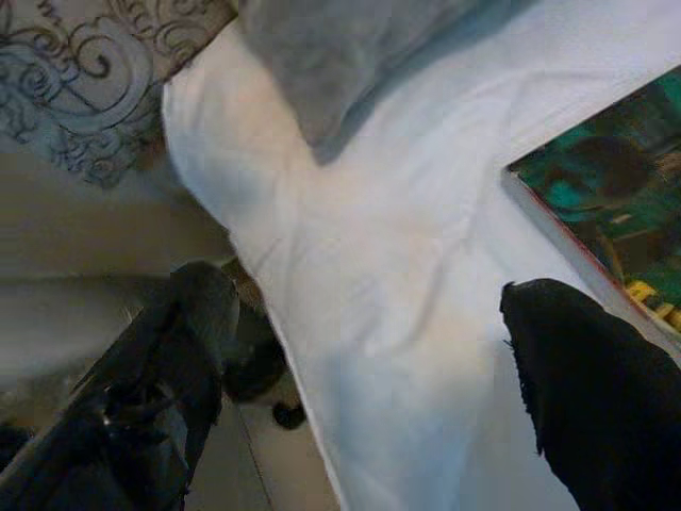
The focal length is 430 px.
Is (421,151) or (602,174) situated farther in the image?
(421,151)

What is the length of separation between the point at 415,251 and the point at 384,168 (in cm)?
4.5

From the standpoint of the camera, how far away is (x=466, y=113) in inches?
7.69

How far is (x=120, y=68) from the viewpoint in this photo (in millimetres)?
296

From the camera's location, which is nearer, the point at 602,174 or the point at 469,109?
the point at 602,174

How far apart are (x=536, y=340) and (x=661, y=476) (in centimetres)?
3.2

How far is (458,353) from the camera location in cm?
16.1

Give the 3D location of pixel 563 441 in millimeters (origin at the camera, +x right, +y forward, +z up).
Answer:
(41, 77, -35)

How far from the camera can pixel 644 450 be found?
0.06 m

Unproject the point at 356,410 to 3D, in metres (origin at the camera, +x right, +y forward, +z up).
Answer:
(0.007, 0.177, -0.066)

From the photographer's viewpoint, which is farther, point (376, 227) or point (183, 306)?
point (376, 227)

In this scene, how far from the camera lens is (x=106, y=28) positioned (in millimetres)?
281

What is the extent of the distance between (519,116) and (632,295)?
0.09 meters

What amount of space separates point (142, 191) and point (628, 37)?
364mm

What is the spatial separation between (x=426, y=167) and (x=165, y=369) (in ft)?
0.50

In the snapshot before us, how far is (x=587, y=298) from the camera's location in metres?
0.09

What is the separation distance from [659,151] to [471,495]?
141 mm

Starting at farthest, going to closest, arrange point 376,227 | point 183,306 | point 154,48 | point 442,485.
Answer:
point 154,48 > point 376,227 > point 442,485 > point 183,306

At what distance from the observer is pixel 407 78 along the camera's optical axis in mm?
214

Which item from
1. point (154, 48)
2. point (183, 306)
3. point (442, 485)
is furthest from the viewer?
point (154, 48)

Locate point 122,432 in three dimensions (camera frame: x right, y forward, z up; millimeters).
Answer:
(-29, 58, -25)

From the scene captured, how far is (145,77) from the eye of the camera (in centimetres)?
30.7

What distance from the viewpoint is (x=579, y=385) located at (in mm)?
74
